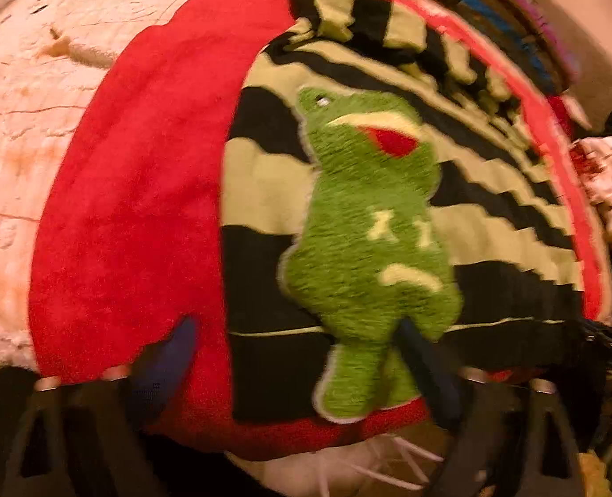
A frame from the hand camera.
The image puts the point at column 186, row 334 at a depth of 92 millimeters.
The image puts the point at column 331, row 144 at a depth of 135 millimeters.
The depth of the point at column 252, row 261 is 109 millimeters.
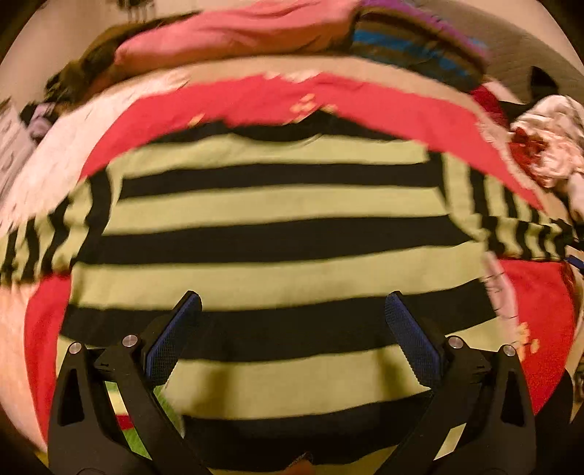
The image puts the point at column 441, row 105 at a depth of 392 millimeters.
The image puts the point at column 388, row 303 at a depth of 113 millimeters.
The depth of the point at column 338, row 243 is 188 millimeters.
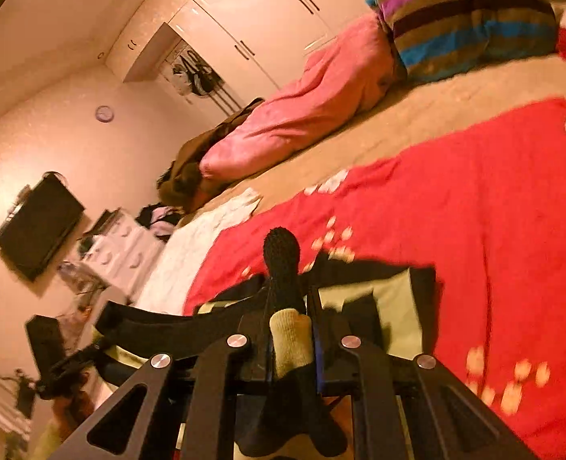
The image puts the point at column 172, row 126 at a depth of 2742 millimeters.
The image puts the point at column 85, row 229 at a depth of 1546 millimeters.
The depth of the point at column 150, row 236 is 1748 millimeters.
